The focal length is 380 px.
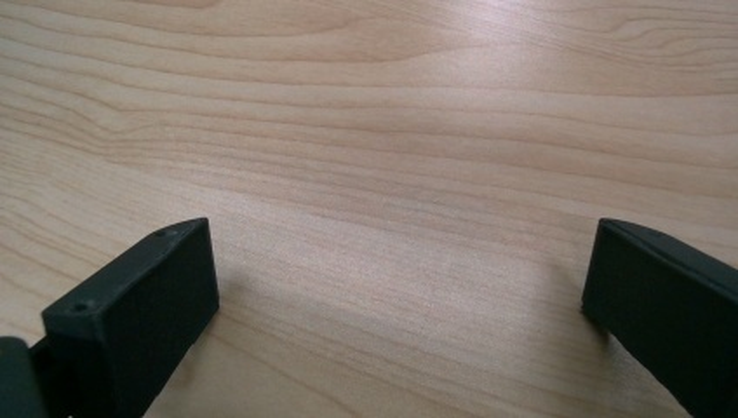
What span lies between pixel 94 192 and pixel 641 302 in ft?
0.459

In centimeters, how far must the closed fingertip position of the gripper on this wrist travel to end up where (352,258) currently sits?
1.8

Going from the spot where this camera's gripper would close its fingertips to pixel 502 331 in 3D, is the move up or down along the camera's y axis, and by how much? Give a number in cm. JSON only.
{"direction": "down", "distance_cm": 2.4}

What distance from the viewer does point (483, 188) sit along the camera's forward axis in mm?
111

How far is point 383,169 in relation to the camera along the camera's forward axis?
0.115 m

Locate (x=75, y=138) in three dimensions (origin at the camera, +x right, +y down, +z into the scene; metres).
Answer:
(-0.094, -0.023, 0.120)

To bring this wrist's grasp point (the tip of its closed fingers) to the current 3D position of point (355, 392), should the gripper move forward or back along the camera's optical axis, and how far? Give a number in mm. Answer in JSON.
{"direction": "back", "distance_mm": 25}

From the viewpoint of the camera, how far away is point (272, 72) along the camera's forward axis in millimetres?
133

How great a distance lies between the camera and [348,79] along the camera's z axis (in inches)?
5.16

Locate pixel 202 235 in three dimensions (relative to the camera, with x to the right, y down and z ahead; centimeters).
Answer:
(-3.4, 0.6, 7.9)

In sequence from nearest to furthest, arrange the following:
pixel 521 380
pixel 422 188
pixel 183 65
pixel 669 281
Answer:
pixel 669 281 < pixel 521 380 < pixel 422 188 < pixel 183 65

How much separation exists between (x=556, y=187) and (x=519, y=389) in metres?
0.058

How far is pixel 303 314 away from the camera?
0.095 m

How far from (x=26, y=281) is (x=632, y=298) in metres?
0.143

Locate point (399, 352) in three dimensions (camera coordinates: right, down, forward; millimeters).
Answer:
(8, 35, 91)

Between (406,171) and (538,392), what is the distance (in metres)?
0.067

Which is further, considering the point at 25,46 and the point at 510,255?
the point at 25,46

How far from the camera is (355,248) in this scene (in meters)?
0.103

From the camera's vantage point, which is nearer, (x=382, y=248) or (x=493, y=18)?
(x=382, y=248)

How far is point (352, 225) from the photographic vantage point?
0.106 metres

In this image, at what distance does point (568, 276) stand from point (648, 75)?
0.280 ft

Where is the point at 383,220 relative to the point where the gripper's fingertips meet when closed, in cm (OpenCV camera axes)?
(-0.4, -0.3, -0.5)

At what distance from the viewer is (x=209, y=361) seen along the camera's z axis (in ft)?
0.297

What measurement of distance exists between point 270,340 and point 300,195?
0.040m

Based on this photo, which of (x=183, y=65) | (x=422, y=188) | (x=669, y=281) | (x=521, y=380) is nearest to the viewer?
(x=669, y=281)

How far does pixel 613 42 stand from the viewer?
139 mm

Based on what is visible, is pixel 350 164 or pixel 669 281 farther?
pixel 350 164
